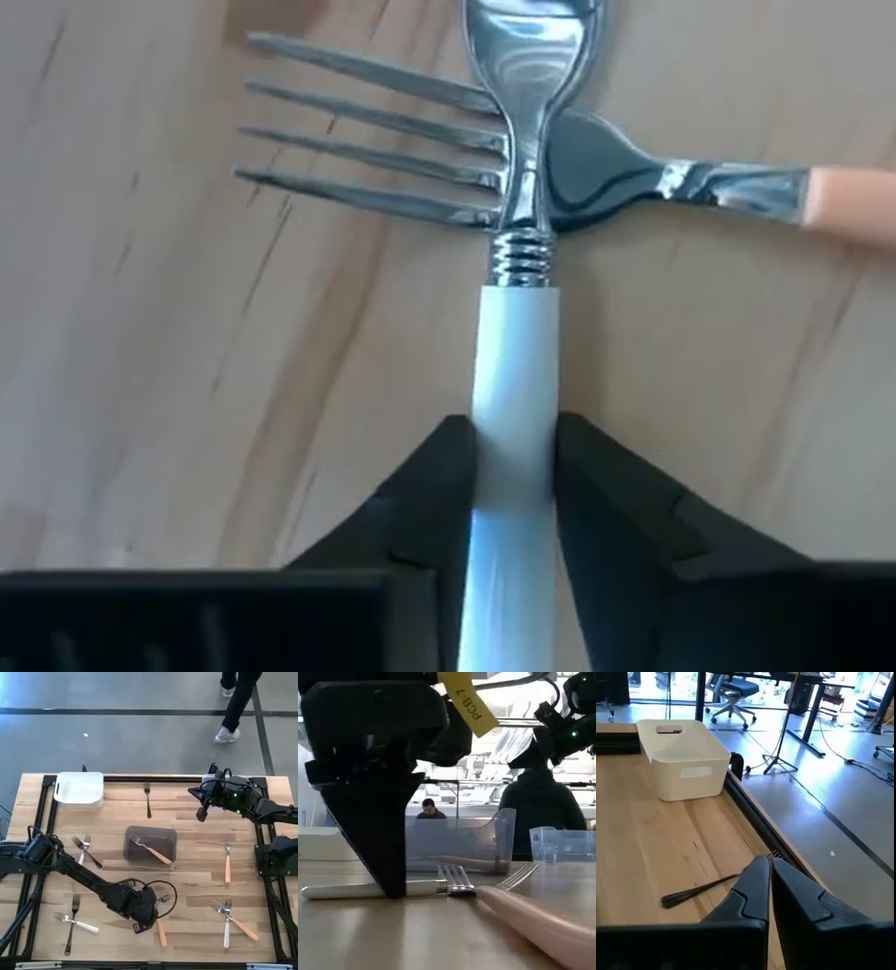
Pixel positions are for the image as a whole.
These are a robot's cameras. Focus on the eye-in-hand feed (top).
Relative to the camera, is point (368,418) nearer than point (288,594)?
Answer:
No
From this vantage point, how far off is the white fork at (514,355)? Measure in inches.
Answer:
3.6
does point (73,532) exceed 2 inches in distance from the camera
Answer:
Yes
